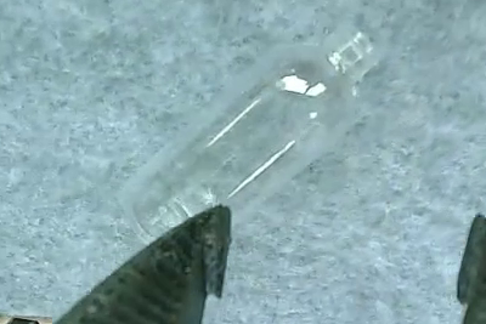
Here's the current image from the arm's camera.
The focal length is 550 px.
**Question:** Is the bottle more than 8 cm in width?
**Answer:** no

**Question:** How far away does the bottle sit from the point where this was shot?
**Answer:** 22.3 cm

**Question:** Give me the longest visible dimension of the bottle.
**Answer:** 13.2 cm

